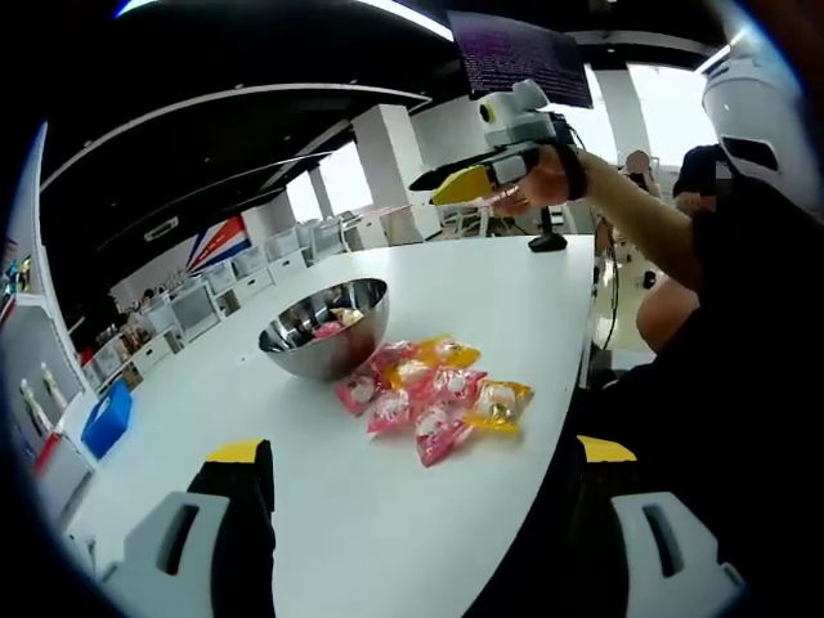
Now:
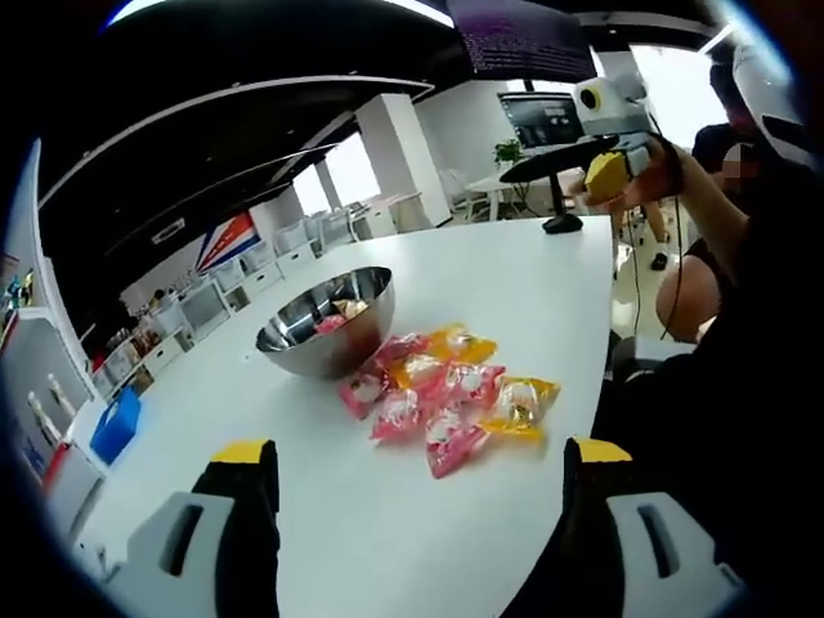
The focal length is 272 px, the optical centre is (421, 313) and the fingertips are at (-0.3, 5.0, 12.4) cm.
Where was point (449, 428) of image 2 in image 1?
[437, 421]
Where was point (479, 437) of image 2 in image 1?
[462, 429]
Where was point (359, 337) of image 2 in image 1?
[357, 344]
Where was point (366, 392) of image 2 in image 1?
[362, 391]
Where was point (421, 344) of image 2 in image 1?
[412, 350]
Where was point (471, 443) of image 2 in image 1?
[456, 435]
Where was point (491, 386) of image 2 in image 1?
[473, 388]
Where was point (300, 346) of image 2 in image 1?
[300, 349]
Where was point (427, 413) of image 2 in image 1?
[417, 410]
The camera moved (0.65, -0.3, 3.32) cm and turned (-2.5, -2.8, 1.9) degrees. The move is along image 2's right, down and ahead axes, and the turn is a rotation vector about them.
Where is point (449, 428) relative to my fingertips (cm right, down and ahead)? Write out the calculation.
In image 1: (437, 421)
Lens distortion: small
Without the rotation = (437, 421) rotated by (2.5, 2.8, -1.9) degrees = (453, 407)
Shift in y = 407 - 428 = -21 px
Pixels from centre = 407 - 313 = 94 px
Depth = (focal length · move down - pixels from centre · move ahead) / shift = (272 · (-0.3) - 94 · 3.32) / (-21) = (-81.6 - 312.08) / (-21) = -393.68 / (-21) = 18.7 cm
Right of the camera ≈ 2.1 cm
Down from the camera ≈ 8.5 cm
From the fingertips = (right, down, depth) - fingertips = (2.1, 8.5, 18.7) - (-0.3, 5.0, 12.4) = (2.4, 3.5, 6.3) cm
Between the fingers? no
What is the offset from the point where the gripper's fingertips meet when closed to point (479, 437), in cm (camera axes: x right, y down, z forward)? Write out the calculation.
In image 1: (462, 429)
Lens distortion: too large to triangulate
Depth ≈ 18.4 cm
Right of the camera ≈ 4.3 cm
Down from the camera ≈ 9.2 cm
From the fingertips = (right, down, depth) - fingertips = (4.3, 9.2, 18.4) - (-0.3, 5.0, 12.4) = (4.6, 4.2, 6.0) cm
Between the fingers? no
